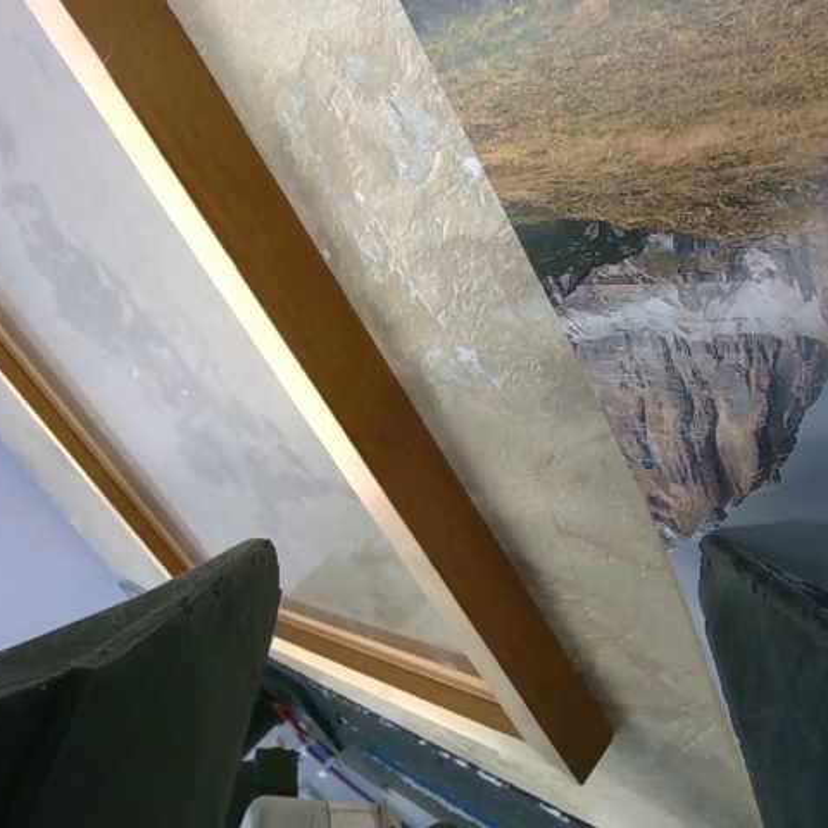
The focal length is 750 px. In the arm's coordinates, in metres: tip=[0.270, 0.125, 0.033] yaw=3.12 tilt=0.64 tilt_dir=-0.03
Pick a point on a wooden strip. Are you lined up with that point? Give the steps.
Wooden strip: pixel (152, 87)
Where the gripper would land if lowered vertically: (571, 463)
Offset right in the image ≈ -0.101 m
Offset up in the image ≈ 0.061 m
Image right, in the arm's axes = (cos(yaw), sin(yaw)) = (cos(3.12), sin(3.12)) = (-1.000, 0.022)
Image up, in the arm's axes = (-sin(yaw), cos(yaw)) = (-0.022, -1.000)
Move = offset right × image right + offset up × image up = -0.101 × (-1.000, 0.022) + 0.061 × (-0.022, -1.000) = (0.100, -0.063) m
Target = tip + move = (0.270, 0.125) + (0.100, -0.063) = (0.370, 0.062) m
Distance to move = √(0.100² + (-0.063)²) = 0.118 m
Lined up (within 0.02 m)? 0.118 ≥ 0.02, so no
